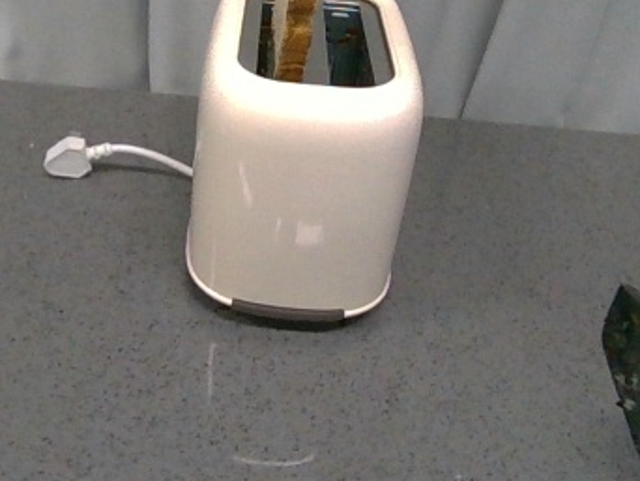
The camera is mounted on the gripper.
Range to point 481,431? 45.3cm
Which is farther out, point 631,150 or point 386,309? point 631,150
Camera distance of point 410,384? 47.3cm
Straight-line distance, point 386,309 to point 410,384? 6.5cm
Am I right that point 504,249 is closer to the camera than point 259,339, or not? nope
